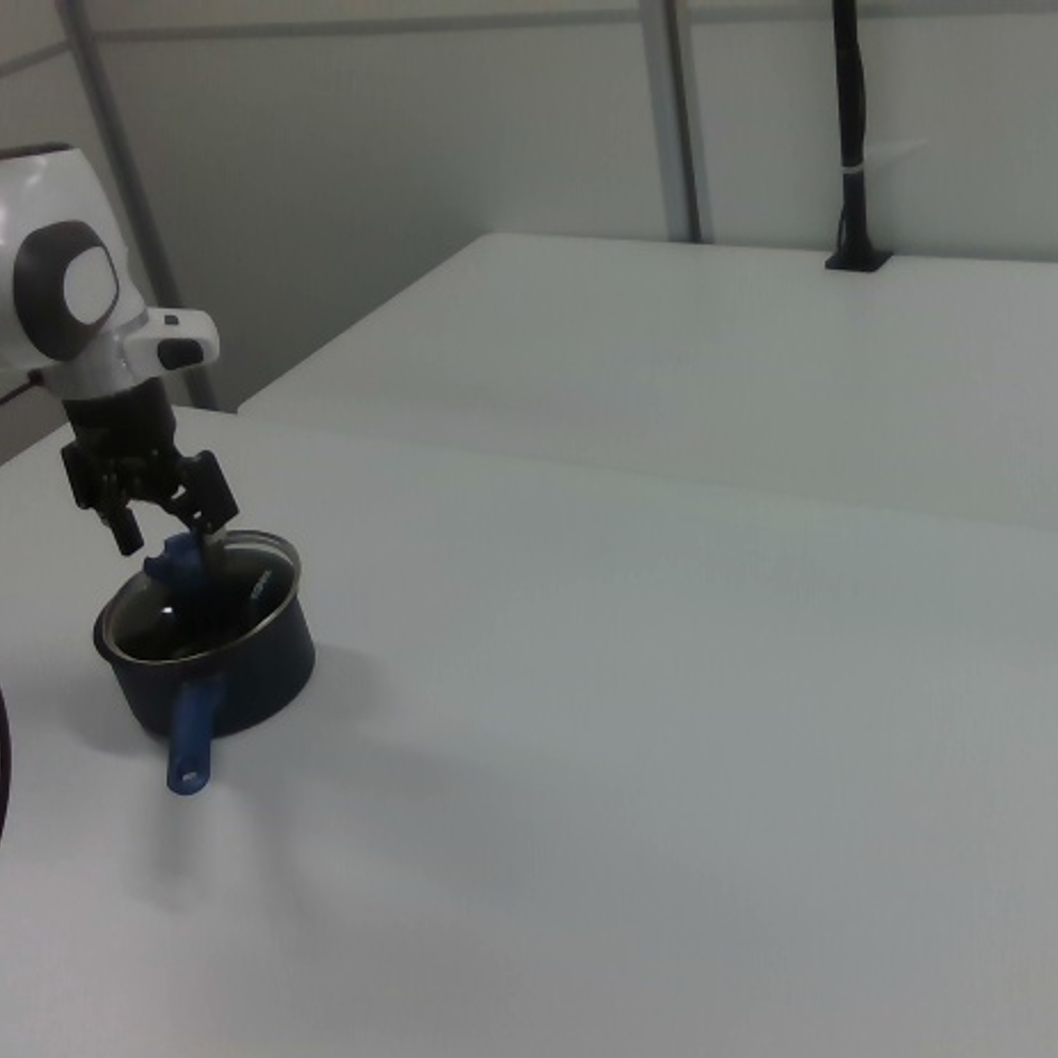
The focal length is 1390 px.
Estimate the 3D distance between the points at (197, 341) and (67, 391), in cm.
10.2
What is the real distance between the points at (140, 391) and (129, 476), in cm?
8.1
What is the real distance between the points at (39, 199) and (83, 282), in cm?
6.6
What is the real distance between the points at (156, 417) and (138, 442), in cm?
2.4
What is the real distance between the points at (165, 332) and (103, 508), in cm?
18.8
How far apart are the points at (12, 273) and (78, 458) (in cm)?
26.1
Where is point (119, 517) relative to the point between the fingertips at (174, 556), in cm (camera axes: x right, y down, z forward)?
-4.5, -3.3, -0.3
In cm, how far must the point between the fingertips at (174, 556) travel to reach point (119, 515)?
5.7
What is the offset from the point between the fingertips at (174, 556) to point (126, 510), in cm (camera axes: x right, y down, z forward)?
-4.2, -3.9, 0.4
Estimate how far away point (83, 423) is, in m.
1.064
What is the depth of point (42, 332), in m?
0.920
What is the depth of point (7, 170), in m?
0.952
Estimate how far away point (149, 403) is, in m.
1.074
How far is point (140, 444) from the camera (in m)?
1.078
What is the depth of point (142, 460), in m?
1.100
